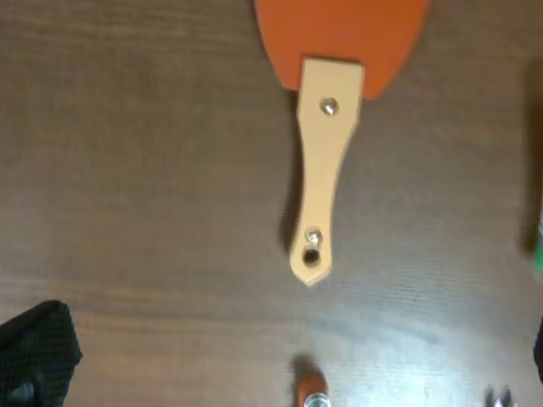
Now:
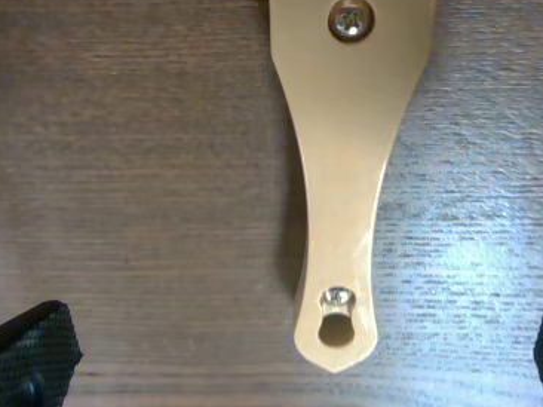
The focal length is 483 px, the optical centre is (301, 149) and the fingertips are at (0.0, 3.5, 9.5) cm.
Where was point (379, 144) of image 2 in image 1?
[337, 158]
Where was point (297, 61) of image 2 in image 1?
[309, 120]
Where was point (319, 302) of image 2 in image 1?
[305, 238]
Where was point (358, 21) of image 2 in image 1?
[332, 107]
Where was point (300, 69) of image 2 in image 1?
[310, 123]
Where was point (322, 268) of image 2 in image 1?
[309, 216]
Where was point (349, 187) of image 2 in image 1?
[324, 176]
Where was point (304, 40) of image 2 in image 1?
[312, 112]
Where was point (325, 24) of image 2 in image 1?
[320, 107]
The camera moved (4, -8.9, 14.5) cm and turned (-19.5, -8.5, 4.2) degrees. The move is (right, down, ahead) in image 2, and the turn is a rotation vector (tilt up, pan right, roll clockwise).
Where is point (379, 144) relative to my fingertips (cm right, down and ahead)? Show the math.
Same point in image 1: (337, 158)
Lens distortion: small
Corrected for the turn = (337, 158) rotated by (19.5, 8.5, -4.2) degrees = (409, -20)
Parallax in y = -20 - 144 = -164 px
Pixels from centre = -20 - 149 = -169 px
Depth = (focal length * move down - pixels from centre * move ahead) / parallax = (483 * (-8.9) - (-169) * 14.5) / (-164) = (-4298.7 - (-2450.5)) / (-164) = -1848.2 / (-164) = 11.3 cm
Right of the camera = (x - centre x) * depth / focal length = (379 - 301) * 11.3 / 483 = 1.8 cm
Down from the camera = (y - centre y) * depth / focal length = (144 - 149) * 11.3 / 483 = -0.1 cm
Offset = (right, down, depth) - fingertips = (1.8, -0.1, 11.3) - (0.0, 3.5, 9.5) = (1.8, -3.6, 1.8) cm
Between the fingers? no
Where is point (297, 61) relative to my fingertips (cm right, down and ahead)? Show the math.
Same point in image 1: (309, 120)
Lens distortion: small
Corrected for the turn = (309, 120) rotated by (19.5, 8.5, -4.2) degrees = (377, -61)
Parallax in y = -61 - 61 = -122 px
Pixels from centre = -61 - 149 = -210 px
Depth = (focal length * move down - pixels from centre * move ahead) / parallax = (483 * (-8.9) - (-210) * 14.5) / (-122) = (-4298.7 - (-3045)) / (-122) = -1253.7 / (-122) = 10.3 cm
Right of the camera = (x - centre x) * depth / focal length = (297 - 301) * 10.3 / 483 = -0.1 cm
Down from the camera = (y - centre y) * depth / focal length = (61 - 149) * 10.3 / 483 = -1.9 cm
Offset = (right, down, depth) - fingertips = (-0.1, -1.9, 10.3) - (0.0, 3.5, 9.5) = (-0.1, -5.4, 0.8) cm
Between the fingers? no
